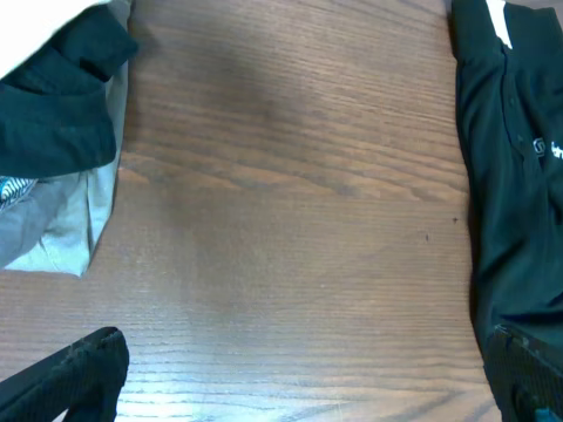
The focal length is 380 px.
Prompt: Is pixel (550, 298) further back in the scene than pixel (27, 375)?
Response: yes

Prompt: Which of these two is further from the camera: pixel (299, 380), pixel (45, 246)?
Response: pixel (299, 380)

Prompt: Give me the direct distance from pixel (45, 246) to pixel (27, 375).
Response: approx. 22.8 centimeters

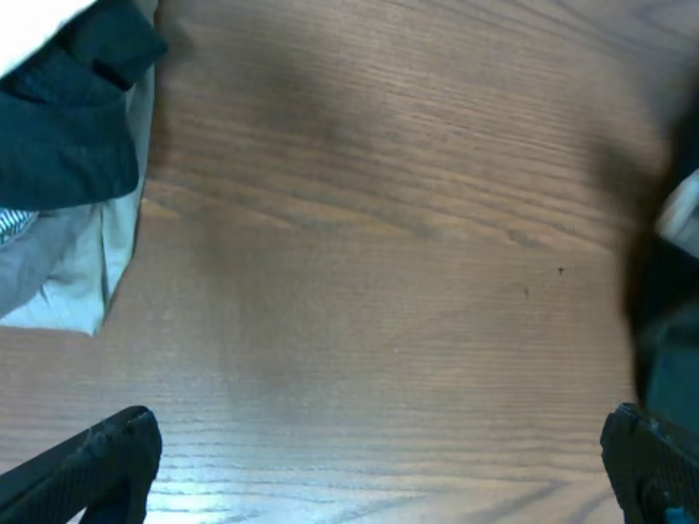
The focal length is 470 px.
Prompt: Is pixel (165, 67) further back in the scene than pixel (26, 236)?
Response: yes

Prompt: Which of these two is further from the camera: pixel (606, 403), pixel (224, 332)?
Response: pixel (606, 403)

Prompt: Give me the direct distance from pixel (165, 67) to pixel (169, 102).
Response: approx. 2.5 centimeters

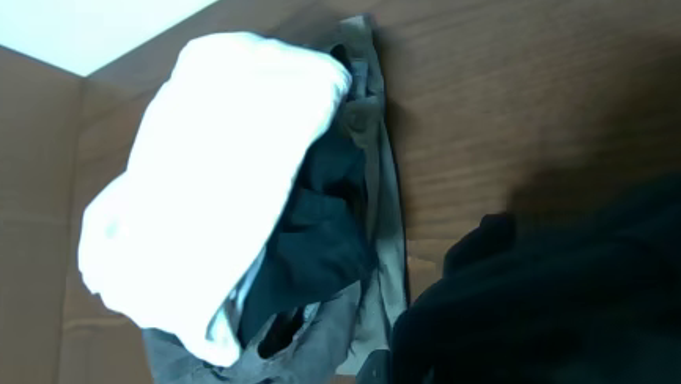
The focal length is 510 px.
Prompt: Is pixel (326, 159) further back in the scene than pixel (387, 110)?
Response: no

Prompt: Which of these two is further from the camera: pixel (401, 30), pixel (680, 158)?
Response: pixel (401, 30)

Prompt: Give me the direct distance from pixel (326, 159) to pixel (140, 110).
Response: approx. 41.3 centimeters

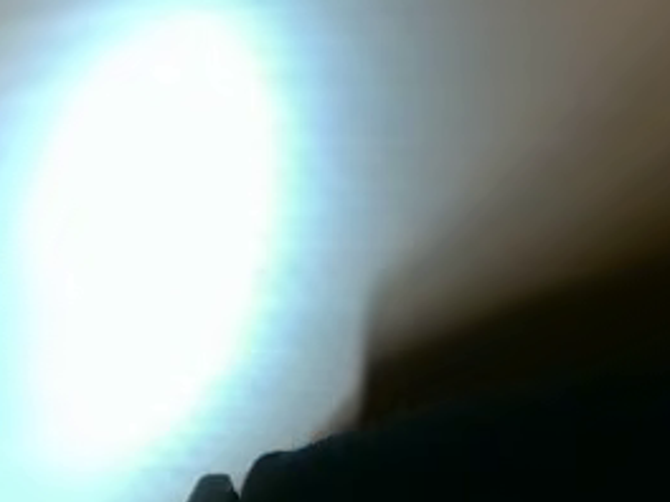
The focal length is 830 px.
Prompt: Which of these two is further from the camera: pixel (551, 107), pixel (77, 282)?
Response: pixel (77, 282)

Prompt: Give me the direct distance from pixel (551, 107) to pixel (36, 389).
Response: approx. 9.0 centimeters

